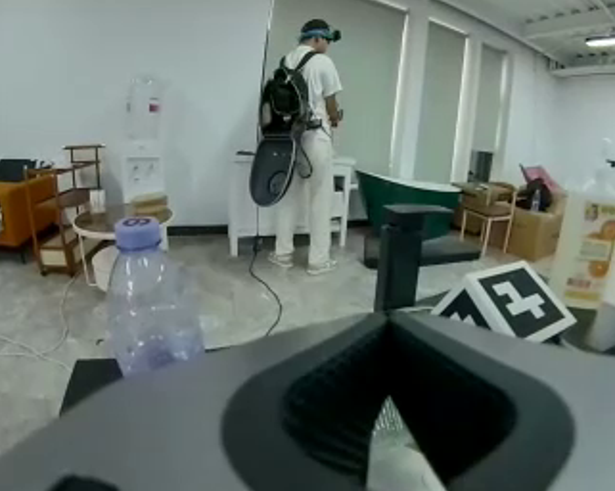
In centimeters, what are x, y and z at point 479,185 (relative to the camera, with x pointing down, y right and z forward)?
(-61.5, 189.8, 276.6)

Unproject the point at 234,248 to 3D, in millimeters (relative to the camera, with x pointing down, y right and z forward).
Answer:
(30, -571, 2351)

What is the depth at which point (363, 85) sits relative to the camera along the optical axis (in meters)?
2.68

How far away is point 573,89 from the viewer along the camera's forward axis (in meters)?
2.87

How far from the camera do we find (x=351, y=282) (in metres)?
2.03

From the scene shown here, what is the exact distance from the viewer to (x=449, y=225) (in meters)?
2.93

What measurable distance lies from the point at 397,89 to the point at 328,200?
1856 millimetres

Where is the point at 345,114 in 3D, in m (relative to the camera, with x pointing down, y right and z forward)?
(-1.350, 0.359, 2.759)

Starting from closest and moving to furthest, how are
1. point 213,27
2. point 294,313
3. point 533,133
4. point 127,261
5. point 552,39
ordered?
point 127,261, point 294,313, point 213,27, point 552,39, point 533,133

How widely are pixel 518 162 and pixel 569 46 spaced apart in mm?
2062

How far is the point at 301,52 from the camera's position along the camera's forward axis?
1596mm

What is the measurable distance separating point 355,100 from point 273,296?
2.11 meters

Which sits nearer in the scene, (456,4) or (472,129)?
(456,4)

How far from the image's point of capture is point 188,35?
2.05 meters

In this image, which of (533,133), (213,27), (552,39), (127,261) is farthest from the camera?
(533,133)

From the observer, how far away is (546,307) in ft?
0.53

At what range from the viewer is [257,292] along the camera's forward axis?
1.92m

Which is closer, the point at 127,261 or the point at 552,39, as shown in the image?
the point at 127,261

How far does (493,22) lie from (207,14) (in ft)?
10.86

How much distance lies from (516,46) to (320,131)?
12.071 feet

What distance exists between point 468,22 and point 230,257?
3843mm

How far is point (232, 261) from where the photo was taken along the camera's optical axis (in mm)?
2277
